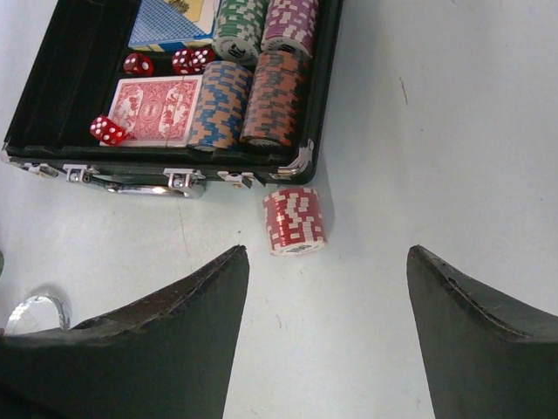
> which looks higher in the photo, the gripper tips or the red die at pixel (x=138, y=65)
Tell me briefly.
The red die at pixel (x=138, y=65) is higher in the photo.
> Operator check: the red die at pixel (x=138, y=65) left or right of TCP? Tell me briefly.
I'd say left.
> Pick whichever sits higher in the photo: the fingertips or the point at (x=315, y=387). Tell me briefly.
In the photo, the fingertips appear higher than the point at (x=315, y=387).
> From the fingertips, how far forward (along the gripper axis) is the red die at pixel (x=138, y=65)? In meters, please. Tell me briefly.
The red die at pixel (x=138, y=65) is 0.230 m ahead.
